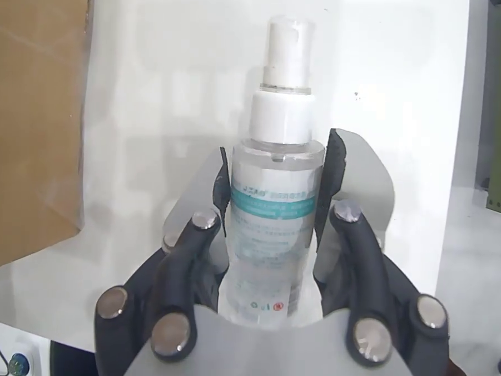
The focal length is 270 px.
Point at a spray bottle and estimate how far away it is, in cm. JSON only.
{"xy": [276, 173], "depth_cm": 10.1}
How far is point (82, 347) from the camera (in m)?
0.17
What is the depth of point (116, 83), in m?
0.17
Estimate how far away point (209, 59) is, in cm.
16.0
